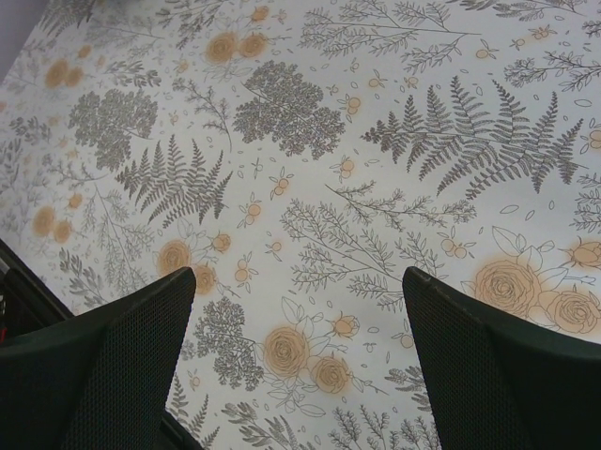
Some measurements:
**Question:** depth from camera for point (x=219, y=101)
I need it in inches. Return JSON.
**Answer:** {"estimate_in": 15.2}

**Question:** Point (x=227, y=251) — depth? I need it in inches. Return JSON.
**Answer:** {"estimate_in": 13.5}

**Question:** Quick one: point (x=423, y=321) or point (x=192, y=184), which is farther out from the camera? Return JSON.
**Answer:** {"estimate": "point (x=192, y=184)"}

**Question:** Find how much deeper point (x=49, y=53) is than point (x=193, y=224) in this image. I need it in inches. Return JSON.
**Answer:** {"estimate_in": 6.6}

**Question:** Give me the depth of point (x=357, y=436). I need it in inches. Return JSON.
**Answer:** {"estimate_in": 10.5}

